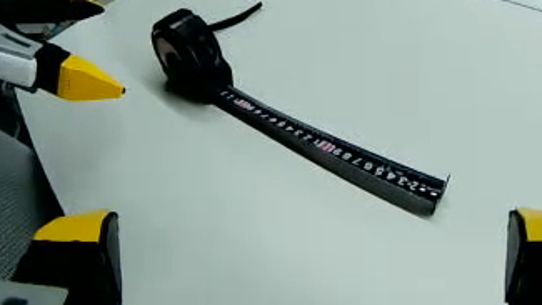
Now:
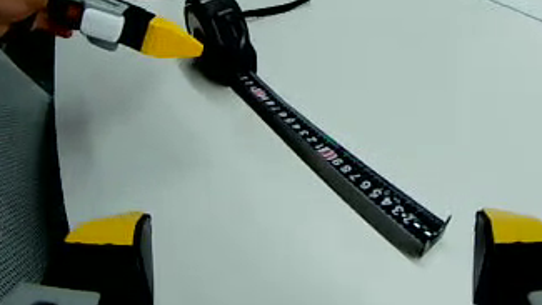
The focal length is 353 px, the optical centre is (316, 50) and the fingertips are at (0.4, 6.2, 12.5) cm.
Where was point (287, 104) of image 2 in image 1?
[274, 109]
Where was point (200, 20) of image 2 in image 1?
[175, 45]
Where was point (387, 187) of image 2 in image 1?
[388, 163]
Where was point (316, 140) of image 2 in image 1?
[311, 137]
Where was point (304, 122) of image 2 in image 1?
[295, 123]
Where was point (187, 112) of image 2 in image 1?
[177, 134]
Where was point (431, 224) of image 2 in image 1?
[434, 185]
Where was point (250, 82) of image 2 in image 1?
[232, 95]
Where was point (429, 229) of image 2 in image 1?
[434, 189]
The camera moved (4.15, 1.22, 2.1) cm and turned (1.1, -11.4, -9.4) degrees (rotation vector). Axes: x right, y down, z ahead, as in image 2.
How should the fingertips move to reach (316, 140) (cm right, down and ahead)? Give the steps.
In image 1: (311, 137)
Lens distortion: small
Without the rotation = (311, 137) rotated by (-1.1, 11.4, 9.4) degrees = (367, 149)
Shift in x = 367 - 316 = 51 px
Pixels from centre = 367 - 316 = 51 px
Depth = (focal length * move right - pixels from centre * move ahead) / shift = (353 * 4.15 - 51 * 2.1) / 51 = (1464.95 - 107.1) / 51 = 1357.85 / 51 = 26.6 cm
Right of the camera: about 0.0 cm
Down from the camera: about 7.0 cm
From the fingertips = (right, down, depth) - fingertips = (0.0, 7.0, 26.6) - (0.4, 6.2, 12.5) = (-0.4, 0.8, 14.1) cm
Would the fingertips close on that exact spot? no
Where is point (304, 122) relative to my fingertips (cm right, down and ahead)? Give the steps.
In image 1: (295, 123)
Lens distortion: small
Without the rotation = (295, 123) rotated by (-1.1, 11.4, 9.4) degrees = (353, 132)
Shift in x = 353 - 304 = 49 px
Pixels from centre = 353 - 316 = 37 px
Depth = (focal length * move right - pixels from centre * move ahead) / shift = (353 * 4.15 - 37 * 2.1) / 49 = (1464.95 - 77.7) / 49 = 1387.25 / 49 = 28.3 cm
Right of the camera: about -1.0 cm
Down from the camera: about 5.9 cm
From the fingertips = (right, down, depth) - fingertips = (-1.0, 5.9, 28.3) - (0.4, 6.2, 12.5) = (-1.4, -0.3, 15.8) cm
Would the fingertips close on that exact spot? no
